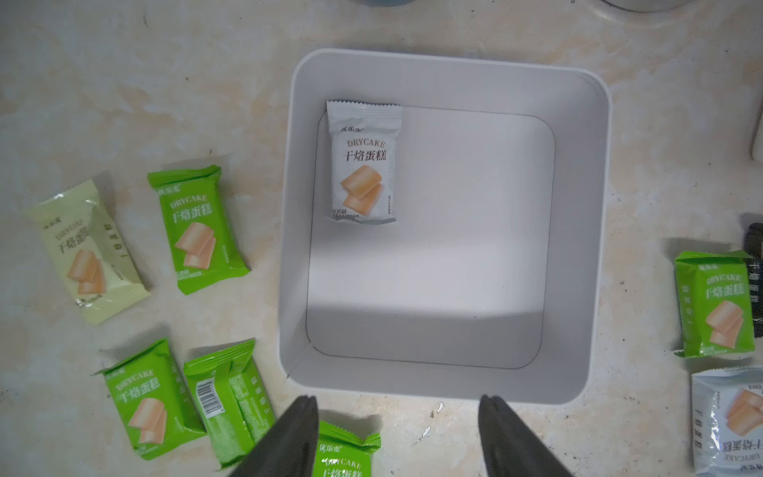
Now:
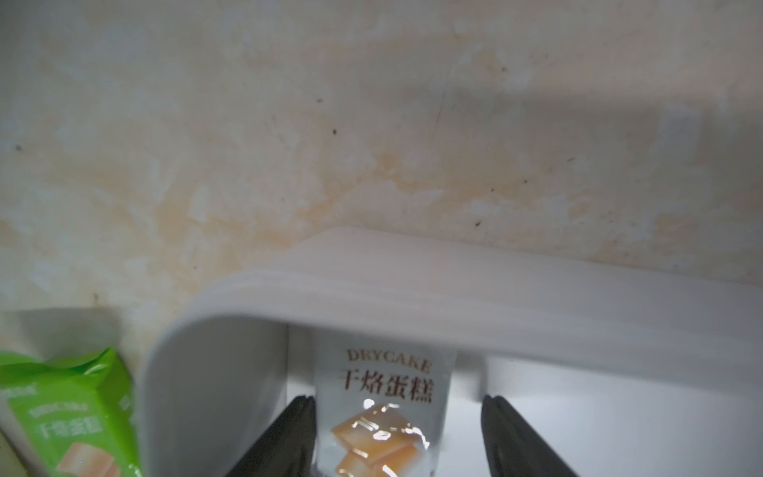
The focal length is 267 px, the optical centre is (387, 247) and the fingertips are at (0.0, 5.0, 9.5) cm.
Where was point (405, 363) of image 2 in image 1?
[373, 144]
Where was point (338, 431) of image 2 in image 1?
[343, 183]
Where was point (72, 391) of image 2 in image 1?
[200, 186]
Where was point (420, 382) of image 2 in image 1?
[380, 152]
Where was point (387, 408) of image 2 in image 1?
[366, 167]
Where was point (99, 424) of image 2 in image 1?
[210, 208]
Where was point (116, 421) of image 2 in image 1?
[219, 208]
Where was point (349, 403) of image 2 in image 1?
[348, 168]
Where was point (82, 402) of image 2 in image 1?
[203, 194]
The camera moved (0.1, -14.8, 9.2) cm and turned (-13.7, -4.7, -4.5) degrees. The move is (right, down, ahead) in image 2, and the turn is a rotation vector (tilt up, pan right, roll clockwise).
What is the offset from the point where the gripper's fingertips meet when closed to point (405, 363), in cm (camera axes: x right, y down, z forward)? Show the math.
In image 1: (373, 144)
Lens distortion: small, but non-square pixels can throw off triangulation
Depth: about 7.8 cm
Right of the camera: about 0.5 cm
Down from the camera: about 3.2 cm
Offset = (right, down, depth) - fingertips = (0.5, 3.2, 7.8) - (0.0, 5.0, 9.5) = (0.5, -1.8, -1.7) cm
If I closed now, would that point be between the fingertips? no
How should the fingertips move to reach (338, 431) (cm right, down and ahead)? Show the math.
In image 1: (343, 183)
Lens distortion: small
Corrected for the turn = (343, 183) rotated by (13.7, 4.7, 4.5) degrees = (370, 108)
Parallax in y = 108 - 431 = -323 px
Pixels from centre = 108 - 247 = -139 px
Depth = (focal length * move down - pixels from centre * move ahead) / parallax = (267 * (-14.8) - (-139) * 9.2) / (-323) = (-3951.6 - (-1278.8)) / (-323) = -2672.8 / (-323) = 8.3 cm
Right of the camera: about -1.5 cm
Down from the camera: about 5.3 cm
Offset = (right, down, depth) - fingertips = (-1.5, 5.3, 8.3) - (0.0, 5.0, 9.5) = (-1.5, 0.3, -1.2) cm
If I closed now, would that point be between the fingertips? yes
